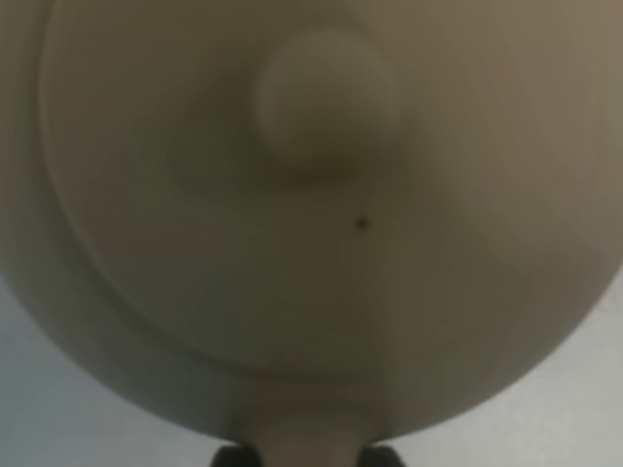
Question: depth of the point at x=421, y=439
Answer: about 177 millimetres

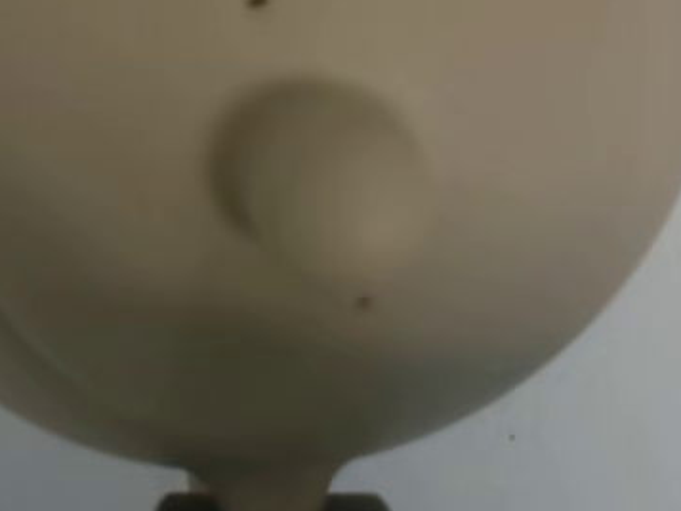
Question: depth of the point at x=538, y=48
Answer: about 91 millimetres

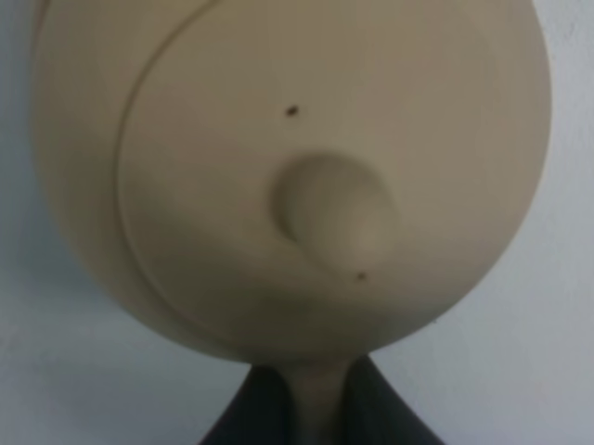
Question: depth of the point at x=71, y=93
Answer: about 82 millimetres

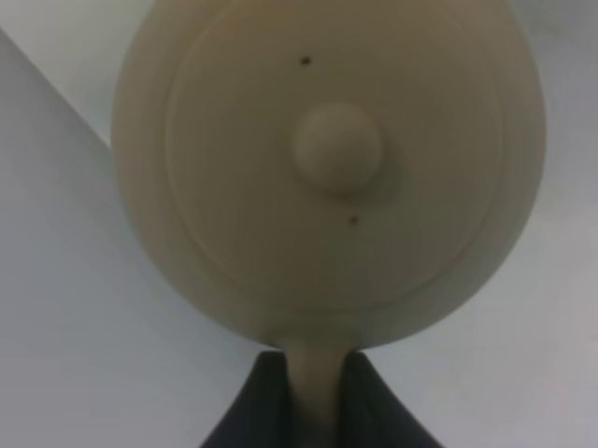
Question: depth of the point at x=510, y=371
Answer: about 243 millimetres

